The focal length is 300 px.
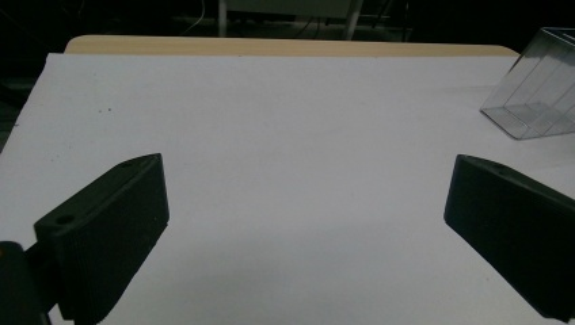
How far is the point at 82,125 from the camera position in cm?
25.1

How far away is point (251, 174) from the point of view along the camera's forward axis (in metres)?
0.241

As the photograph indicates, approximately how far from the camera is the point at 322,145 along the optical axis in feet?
0.912

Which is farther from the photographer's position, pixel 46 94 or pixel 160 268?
pixel 46 94

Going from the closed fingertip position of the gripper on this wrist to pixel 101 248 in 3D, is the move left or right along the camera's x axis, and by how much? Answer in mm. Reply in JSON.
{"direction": "left", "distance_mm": 49}

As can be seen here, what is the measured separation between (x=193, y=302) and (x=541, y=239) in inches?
6.37

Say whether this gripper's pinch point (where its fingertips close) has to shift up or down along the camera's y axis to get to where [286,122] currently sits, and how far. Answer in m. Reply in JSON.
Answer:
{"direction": "up", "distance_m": 0.042}

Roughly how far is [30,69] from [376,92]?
5.261 ft

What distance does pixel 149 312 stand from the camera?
0.523 feet

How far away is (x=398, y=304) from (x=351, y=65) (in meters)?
0.314

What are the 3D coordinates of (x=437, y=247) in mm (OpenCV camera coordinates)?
(111, 63, 218)

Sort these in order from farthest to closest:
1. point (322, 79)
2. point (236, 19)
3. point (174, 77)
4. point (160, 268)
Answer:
point (236, 19)
point (322, 79)
point (174, 77)
point (160, 268)

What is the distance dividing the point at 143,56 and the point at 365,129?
26.9 cm

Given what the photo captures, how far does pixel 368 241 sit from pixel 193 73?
0.258 m

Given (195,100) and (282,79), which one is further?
(282,79)

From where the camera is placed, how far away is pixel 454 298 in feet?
0.630

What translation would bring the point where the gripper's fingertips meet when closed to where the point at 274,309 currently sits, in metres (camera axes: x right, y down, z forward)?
(-0.017, 0.083, 0.059)

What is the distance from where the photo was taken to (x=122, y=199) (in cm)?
6.7

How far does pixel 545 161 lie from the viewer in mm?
315

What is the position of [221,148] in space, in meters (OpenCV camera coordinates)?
(-0.057, -0.013, 0.257)

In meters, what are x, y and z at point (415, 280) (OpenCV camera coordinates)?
(0.086, 0.079, 0.196)

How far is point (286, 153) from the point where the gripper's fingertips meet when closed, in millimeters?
152

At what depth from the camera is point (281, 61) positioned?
382 mm

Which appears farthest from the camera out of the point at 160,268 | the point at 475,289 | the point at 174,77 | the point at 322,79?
the point at 322,79

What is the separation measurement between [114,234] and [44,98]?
0.939ft

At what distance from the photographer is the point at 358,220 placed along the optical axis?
22.5cm

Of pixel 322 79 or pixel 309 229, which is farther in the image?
pixel 322 79
